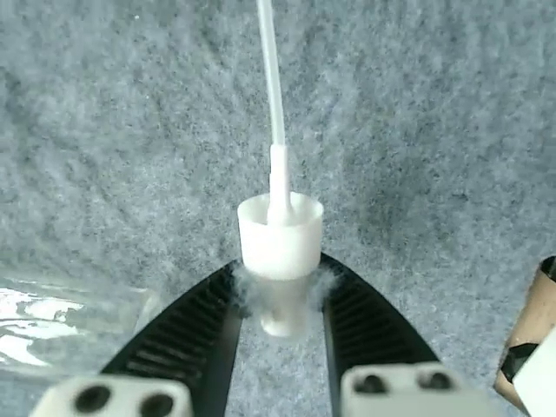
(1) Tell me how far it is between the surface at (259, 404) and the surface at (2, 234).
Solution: roughly 14.6 cm
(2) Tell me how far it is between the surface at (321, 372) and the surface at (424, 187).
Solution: roughly 10.3 cm
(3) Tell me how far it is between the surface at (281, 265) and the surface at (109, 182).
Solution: roughly 8.7 cm
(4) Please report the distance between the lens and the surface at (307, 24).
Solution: Roughly 12.8 cm from the viewpoint.
